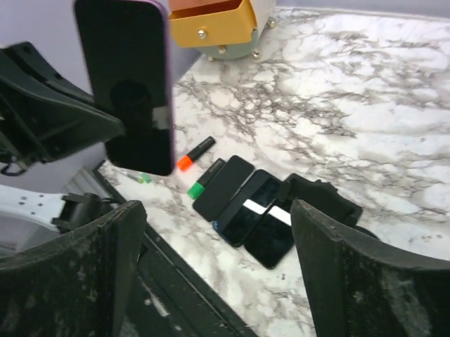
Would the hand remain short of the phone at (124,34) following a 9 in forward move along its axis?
no
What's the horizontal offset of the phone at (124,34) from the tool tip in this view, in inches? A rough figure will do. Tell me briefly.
Approximately 3 in to the left.
